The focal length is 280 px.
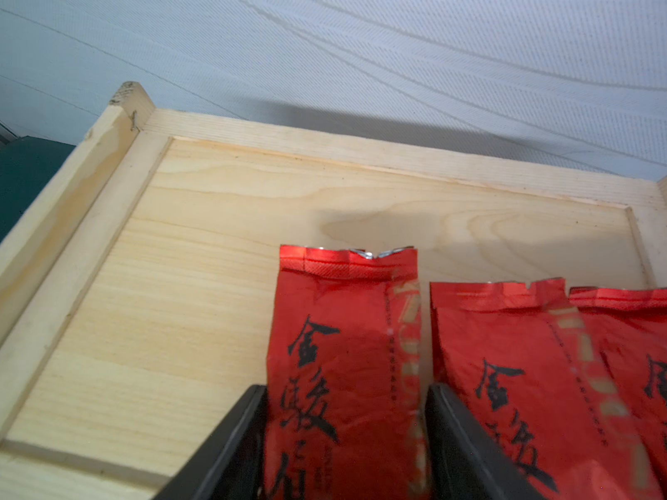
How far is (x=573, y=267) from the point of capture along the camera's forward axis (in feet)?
0.433

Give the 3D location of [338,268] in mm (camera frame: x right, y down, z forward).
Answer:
(2, 6, 98)

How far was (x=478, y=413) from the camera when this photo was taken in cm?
8.1

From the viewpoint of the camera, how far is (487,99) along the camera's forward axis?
0.241 m

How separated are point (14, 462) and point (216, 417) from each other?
6.7 centimetres

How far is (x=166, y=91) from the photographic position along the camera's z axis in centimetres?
30.9

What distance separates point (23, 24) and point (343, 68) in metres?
0.324

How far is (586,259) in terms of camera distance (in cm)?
13.4

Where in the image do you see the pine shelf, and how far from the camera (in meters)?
(234,260), 0.134 meters

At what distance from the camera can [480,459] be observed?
0.204 feet

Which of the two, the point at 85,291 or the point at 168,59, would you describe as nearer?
the point at 85,291

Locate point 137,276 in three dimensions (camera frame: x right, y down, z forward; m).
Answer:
(-0.089, 0.011, 0.130)

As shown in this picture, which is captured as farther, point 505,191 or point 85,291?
point 505,191

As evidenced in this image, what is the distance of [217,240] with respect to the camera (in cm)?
13.8

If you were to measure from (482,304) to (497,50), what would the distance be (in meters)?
0.207

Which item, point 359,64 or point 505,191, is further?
point 359,64

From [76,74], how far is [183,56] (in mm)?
154

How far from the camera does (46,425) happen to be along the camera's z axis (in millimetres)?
107
